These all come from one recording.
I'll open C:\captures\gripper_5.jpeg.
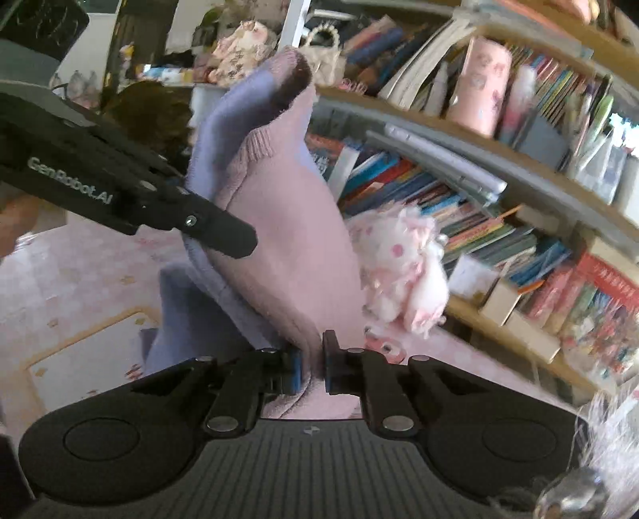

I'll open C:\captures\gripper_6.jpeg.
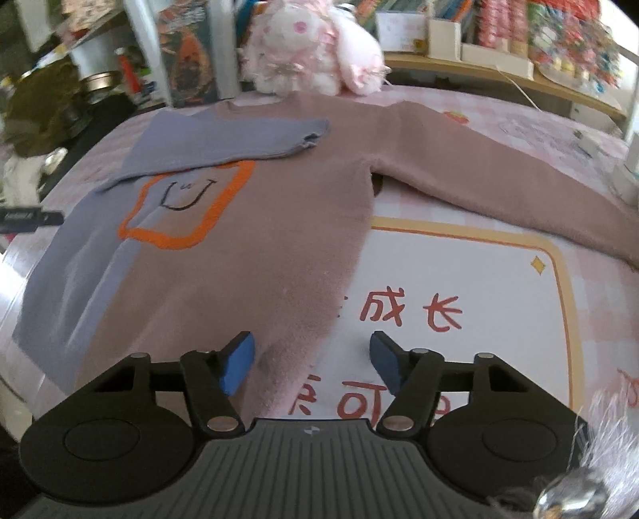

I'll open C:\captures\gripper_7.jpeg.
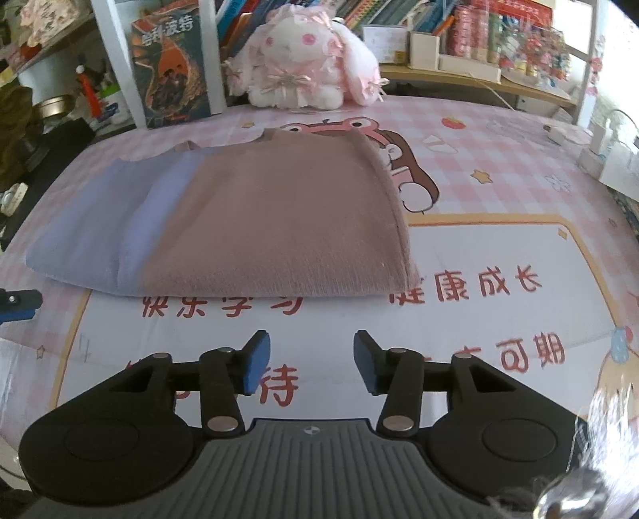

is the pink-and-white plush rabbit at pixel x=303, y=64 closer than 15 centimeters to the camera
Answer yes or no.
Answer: No.
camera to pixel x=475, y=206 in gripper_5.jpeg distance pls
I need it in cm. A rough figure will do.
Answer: Roughly 49 centimeters.
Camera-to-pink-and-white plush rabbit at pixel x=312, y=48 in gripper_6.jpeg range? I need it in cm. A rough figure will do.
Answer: Somewhere near 33 centimeters.
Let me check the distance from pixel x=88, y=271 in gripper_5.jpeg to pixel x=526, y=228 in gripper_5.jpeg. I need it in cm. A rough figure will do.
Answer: About 75 centimeters.
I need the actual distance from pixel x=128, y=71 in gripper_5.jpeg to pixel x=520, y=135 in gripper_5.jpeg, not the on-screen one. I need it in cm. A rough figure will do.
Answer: About 220 centimeters apart.
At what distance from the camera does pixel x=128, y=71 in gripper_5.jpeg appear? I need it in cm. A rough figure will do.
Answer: Looks like 142 centimeters.
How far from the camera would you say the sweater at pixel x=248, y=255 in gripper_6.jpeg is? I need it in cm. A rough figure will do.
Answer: Roughly 21 centimeters.
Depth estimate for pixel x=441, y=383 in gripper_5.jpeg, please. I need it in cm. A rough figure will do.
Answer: 7 centimeters.
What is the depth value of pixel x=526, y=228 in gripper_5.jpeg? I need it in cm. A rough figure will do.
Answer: Pixel x=526, y=228 in gripper_5.jpeg sits about 43 centimeters away.
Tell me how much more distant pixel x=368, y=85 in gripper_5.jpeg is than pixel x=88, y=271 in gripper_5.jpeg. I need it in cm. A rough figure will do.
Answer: By about 12 centimeters.
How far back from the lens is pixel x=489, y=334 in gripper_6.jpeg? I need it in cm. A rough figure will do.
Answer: Looks like 15 centimeters.
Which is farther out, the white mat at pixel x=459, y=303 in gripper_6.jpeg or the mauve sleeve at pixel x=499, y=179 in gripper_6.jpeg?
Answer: Probably the mauve sleeve.
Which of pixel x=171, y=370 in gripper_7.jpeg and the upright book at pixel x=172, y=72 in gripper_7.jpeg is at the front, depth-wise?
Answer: It looks like pixel x=171, y=370 in gripper_7.jpeg is nearer.
